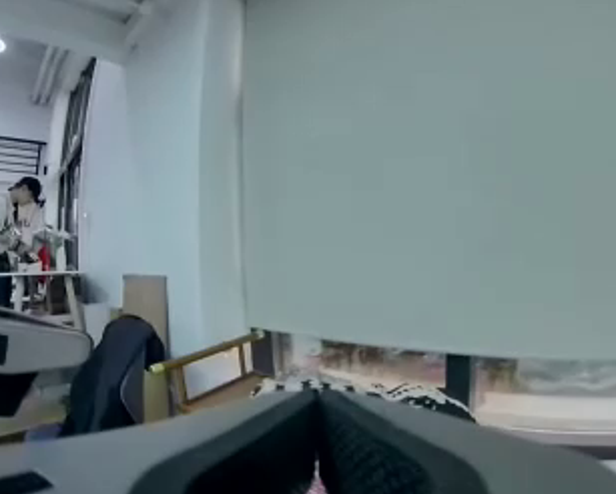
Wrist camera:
> Where along the depth axis is the spot at pixel column 105, row 201, counting from the camera? (Unit: m) Digits only.
2.07
> i need the depth for the spot at pixel column 95, row 199
(Unit: m) Digits only.
2.27
> How far away from the viewer does the spot at pixel column 197, row 29 sit? (Unit: m) Digits only.
1.28
> Let me check the distance from the spot at pixel column 594, row 245 to the spot at pixel column 464, row 139. (Unit: m) Digits only.
0.45
